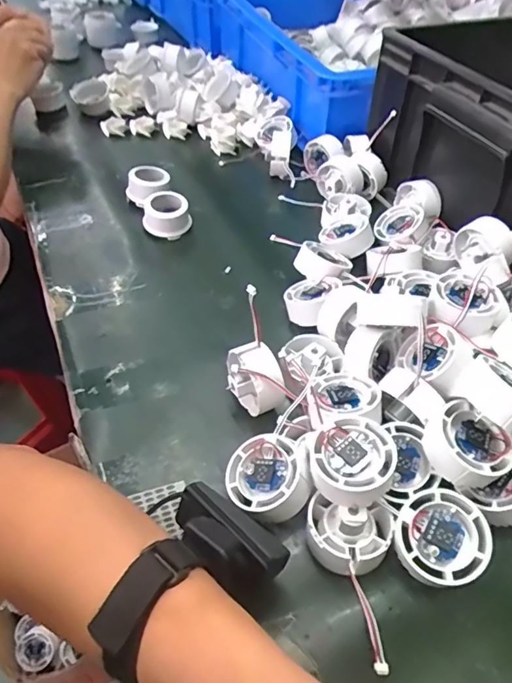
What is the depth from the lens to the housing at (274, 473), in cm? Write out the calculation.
Opposite edges: (268, 433), (268, 523)
Real size across the view ≈ 6.1 cm
Size in the image = 523 − 433 = 90 px
Focal length ≈ 490 px
Distance = focal length × real size ÷ size in the image = 490 × 6.1 ÷ 90 = 33.2 cm
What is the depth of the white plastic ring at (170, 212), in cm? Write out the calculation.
Opposite edges: (142, 219), (192, 219)
Real size across the view ≈ 5.7 cm
Size in the image = 192 − 142 = 50 px
Distance = focal length × real size ÷ size in the image = 490 × 5.7 ÷ 50 = 55.9 cm
